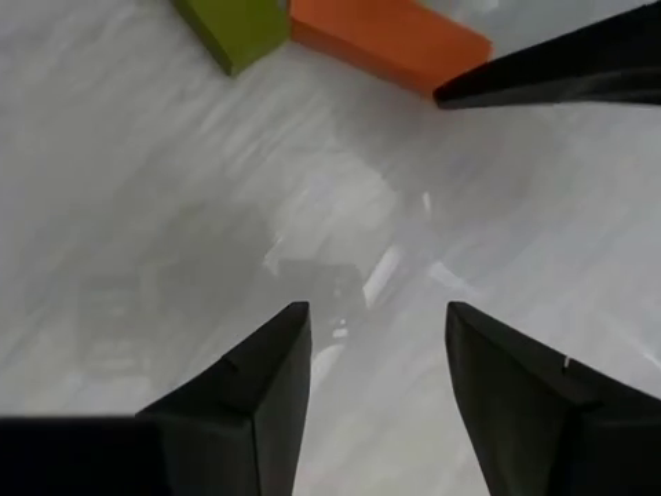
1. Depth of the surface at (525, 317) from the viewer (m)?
0.184m
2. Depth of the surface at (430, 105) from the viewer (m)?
0.171m
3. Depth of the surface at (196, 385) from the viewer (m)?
0.065m
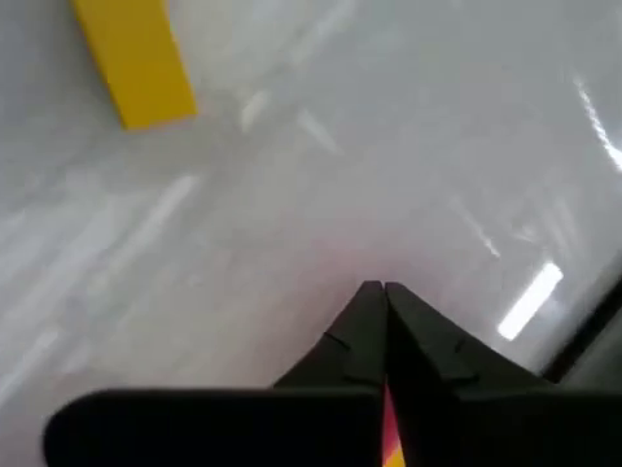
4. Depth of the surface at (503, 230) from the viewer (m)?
0.256m
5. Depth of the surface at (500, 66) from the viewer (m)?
0.214m
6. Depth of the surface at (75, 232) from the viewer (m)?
0.161m
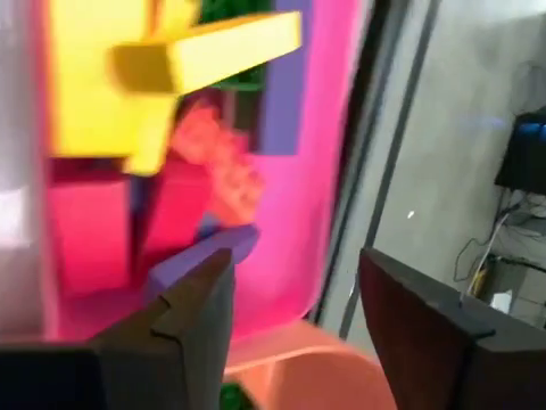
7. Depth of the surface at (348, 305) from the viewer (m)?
1.834m
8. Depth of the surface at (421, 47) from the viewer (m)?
1.523m
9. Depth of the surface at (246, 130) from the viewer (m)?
0.196m
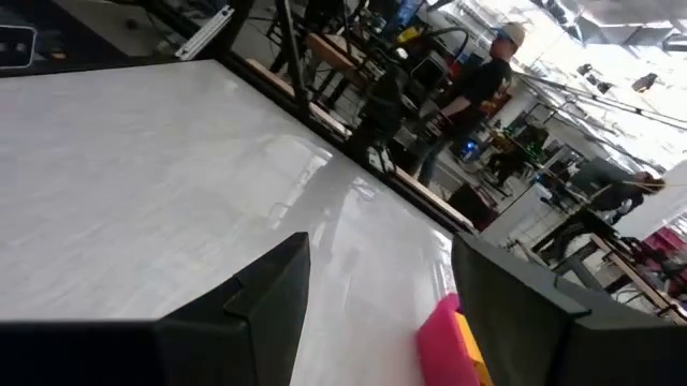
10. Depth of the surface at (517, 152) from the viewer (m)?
4.389m
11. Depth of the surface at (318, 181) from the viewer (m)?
0.577m
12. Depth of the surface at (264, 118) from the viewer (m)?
0.637m
